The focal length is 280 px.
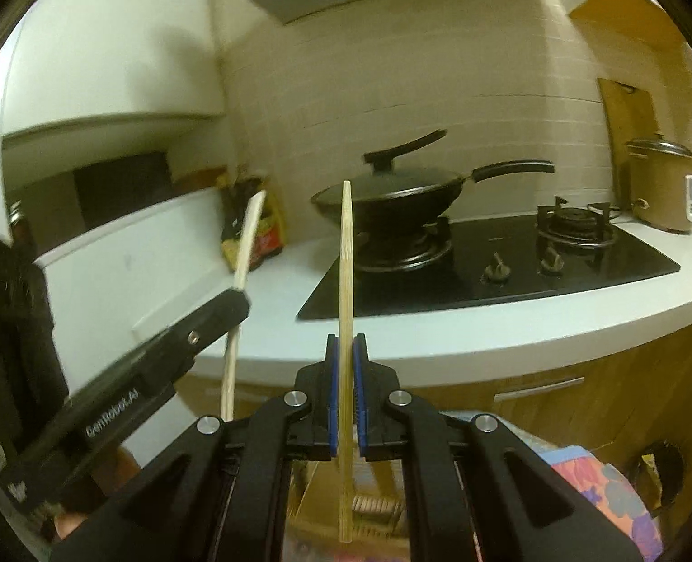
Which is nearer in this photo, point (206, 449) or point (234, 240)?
point (206, 449)

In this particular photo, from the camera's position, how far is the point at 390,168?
52.5cm

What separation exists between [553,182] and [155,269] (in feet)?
3.68

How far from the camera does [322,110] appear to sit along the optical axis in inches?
28.71

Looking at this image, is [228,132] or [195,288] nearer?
[195,288]

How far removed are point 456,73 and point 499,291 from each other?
2.187ft

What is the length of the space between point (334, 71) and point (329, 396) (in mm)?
890

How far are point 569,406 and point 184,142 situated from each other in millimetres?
1325

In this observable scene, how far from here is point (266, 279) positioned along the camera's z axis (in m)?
0.65

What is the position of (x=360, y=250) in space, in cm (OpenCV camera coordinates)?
(3.1, -6.8, 60.5)

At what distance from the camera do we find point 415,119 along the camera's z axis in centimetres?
68.7

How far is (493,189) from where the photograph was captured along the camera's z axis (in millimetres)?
717

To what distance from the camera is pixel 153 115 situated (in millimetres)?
497

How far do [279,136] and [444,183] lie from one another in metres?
0.60

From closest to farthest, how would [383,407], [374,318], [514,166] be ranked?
[383,407]
[374,318]
[514,166]

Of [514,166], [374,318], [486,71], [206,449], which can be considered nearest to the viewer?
[206,449]

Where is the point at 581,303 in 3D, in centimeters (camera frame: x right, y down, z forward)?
(31.8, 3.2, 27.4)

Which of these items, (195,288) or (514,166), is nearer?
(514,166)

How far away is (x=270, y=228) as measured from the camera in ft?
2.60

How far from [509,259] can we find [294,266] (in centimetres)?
49.2

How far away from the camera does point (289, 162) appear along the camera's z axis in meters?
0.82

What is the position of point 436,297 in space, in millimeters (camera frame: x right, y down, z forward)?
(131, 25, 388)

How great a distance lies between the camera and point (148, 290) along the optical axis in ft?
1.62
